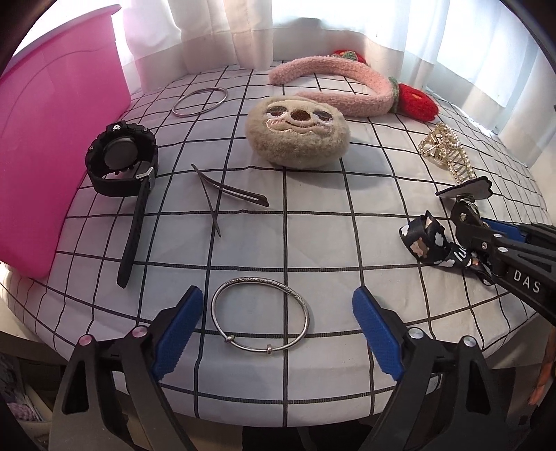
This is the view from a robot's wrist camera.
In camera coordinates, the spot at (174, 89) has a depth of 24.1 cm.
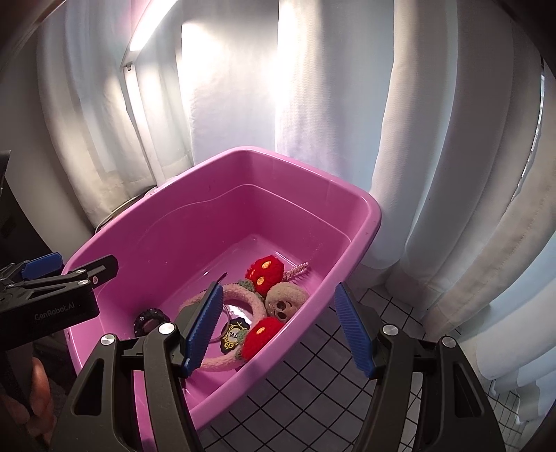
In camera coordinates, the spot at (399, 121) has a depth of 15.4 cm.
